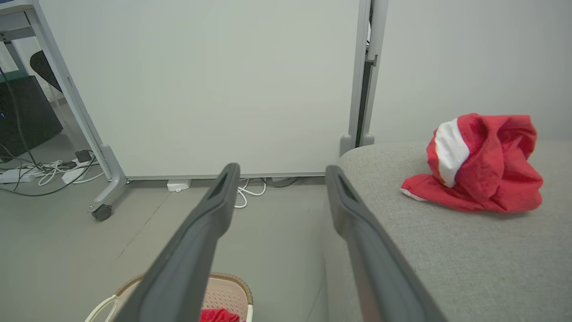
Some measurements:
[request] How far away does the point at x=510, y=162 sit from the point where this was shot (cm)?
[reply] The depth is 24.3 cm.
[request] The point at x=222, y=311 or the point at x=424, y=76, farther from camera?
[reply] The point at x=424, y=76 is deeper.
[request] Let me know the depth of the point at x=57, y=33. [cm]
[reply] Approximately 65.1 cm.
